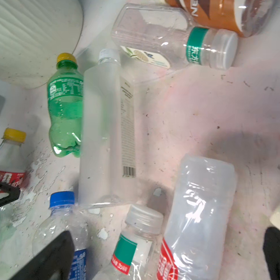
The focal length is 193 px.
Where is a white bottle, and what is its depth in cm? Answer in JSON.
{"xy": [202, 201], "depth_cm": 17.0}
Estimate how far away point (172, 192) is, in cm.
23.8
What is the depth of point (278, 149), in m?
0.205
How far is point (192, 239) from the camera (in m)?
0.169
